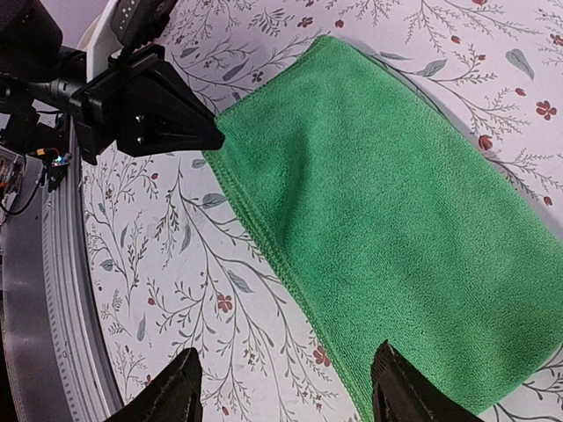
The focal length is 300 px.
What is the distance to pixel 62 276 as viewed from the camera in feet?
1.201

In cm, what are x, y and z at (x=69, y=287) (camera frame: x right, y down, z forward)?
(-31.0, 11.5, 34.9)

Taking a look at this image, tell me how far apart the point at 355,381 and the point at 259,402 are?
0.086 m

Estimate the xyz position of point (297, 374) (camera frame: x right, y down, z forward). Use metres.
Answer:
(0.010, 0.115, 0.187)

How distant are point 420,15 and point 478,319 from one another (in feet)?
0.808

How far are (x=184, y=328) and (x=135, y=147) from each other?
15.7 cm

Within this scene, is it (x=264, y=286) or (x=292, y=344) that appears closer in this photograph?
(x=292, y=344)

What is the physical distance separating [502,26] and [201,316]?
35.7 centimetres

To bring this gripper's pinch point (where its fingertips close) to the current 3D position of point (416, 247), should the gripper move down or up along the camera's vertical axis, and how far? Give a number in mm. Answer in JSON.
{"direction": "up", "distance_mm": 30}

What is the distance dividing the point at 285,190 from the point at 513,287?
0.158 metres

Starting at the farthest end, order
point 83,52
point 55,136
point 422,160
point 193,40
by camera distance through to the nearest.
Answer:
1. point 55,136
2. point 193,40
3. point 83,52
4. point 422,160

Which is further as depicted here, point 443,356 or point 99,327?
point 99,327

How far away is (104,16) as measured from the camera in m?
0.137

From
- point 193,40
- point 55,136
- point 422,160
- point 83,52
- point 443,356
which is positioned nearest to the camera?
point 443,356

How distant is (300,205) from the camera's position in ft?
0.662

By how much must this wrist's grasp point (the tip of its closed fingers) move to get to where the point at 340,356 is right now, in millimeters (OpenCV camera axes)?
(33, 35, 68)

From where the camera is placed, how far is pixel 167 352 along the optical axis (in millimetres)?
241

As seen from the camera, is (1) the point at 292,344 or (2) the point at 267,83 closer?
(1) the point at 292,344

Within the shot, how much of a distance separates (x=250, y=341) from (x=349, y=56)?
0.231 metres

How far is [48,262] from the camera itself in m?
0.397

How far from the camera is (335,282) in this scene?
0.178 m

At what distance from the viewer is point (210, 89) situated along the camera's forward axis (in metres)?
0.300

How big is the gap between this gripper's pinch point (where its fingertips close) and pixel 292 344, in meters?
0.110

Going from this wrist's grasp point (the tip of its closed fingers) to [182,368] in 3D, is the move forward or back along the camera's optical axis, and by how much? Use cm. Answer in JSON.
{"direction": "back", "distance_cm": 1.7}

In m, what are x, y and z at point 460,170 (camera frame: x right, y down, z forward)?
(0.105, -0.023, 0.155)

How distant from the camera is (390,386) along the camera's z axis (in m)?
0.076

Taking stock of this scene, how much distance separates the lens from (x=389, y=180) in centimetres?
17.8
